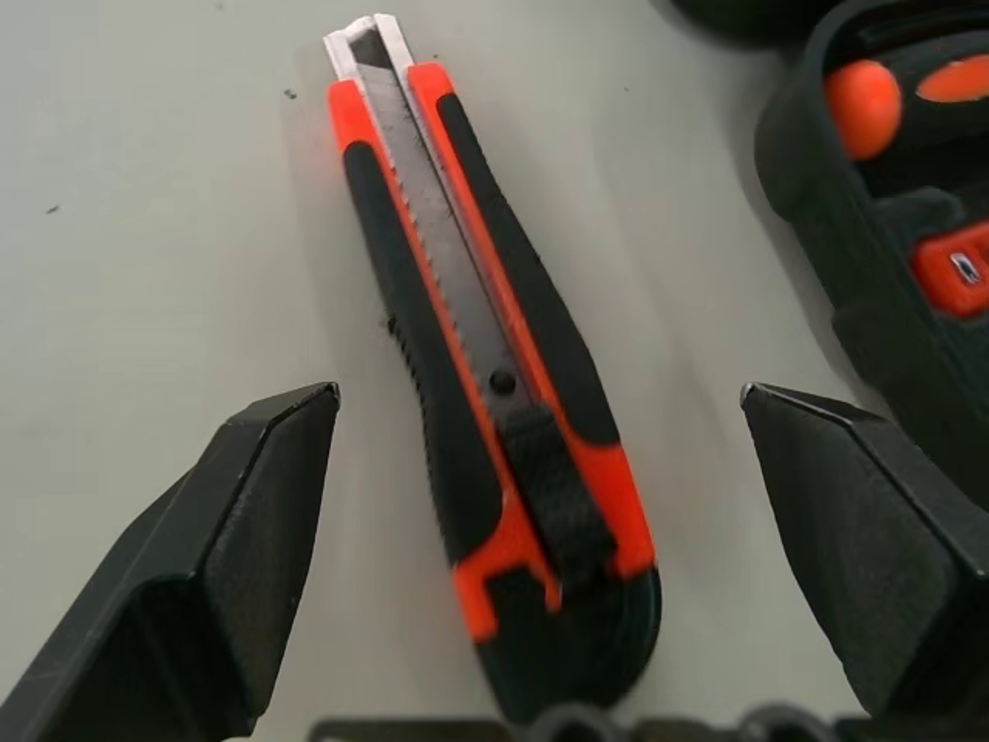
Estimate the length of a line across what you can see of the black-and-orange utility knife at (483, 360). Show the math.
Actual span ≈ 3.5 cm
Endpoints: (414, 379), (580, 335)
Span in pixels = √((580 − 414)² + (379 − 335)²) = 172 px
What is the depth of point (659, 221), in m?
0.143
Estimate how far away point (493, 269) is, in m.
0.127
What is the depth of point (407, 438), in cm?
12.5
